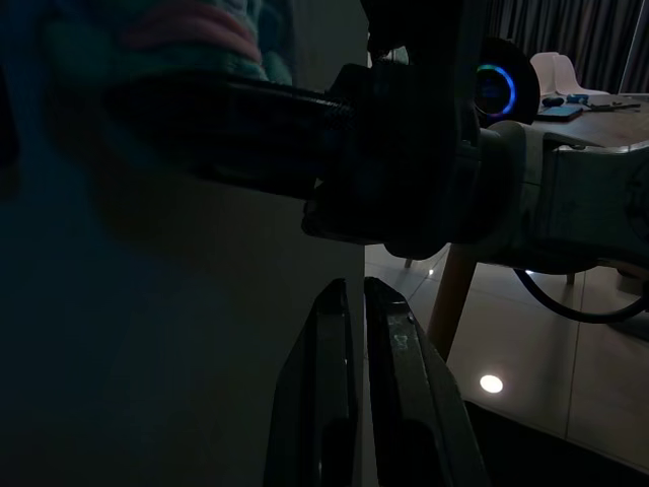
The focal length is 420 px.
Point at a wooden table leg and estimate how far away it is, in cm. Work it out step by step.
Location: (451, 315)
Edges: (436, 298), (462, 306)
Apparent size = √((462 − 436)² + (306 − 298)²) = 27 px
True size ≈ 4.5 cm
Distance = focal length × true size / apparent size = 420 × 4.5 / 27 = 70.0 cm
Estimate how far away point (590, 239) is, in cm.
15.5
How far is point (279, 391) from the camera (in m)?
0.076
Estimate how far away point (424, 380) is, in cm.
7.4
